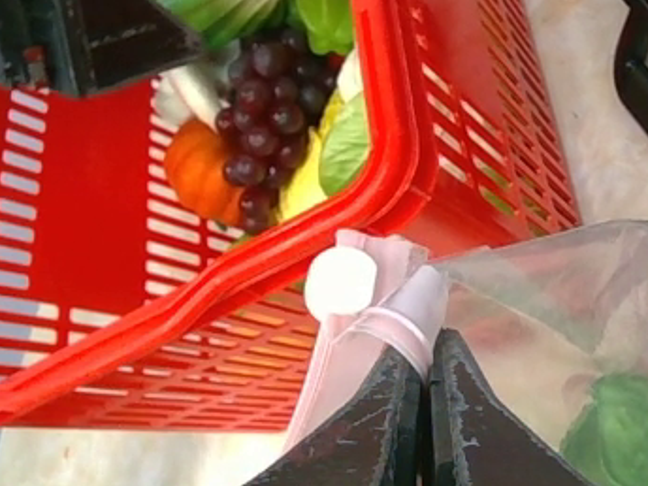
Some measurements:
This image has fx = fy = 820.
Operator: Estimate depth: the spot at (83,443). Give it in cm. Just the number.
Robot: 74.1
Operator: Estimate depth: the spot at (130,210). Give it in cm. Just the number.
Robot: 56.7
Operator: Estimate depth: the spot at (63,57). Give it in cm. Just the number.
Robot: 39.7
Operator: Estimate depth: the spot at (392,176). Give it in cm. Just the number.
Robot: 25.6
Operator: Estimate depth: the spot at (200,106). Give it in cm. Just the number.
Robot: 56.6
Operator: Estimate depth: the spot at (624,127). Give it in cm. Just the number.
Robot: 47.1
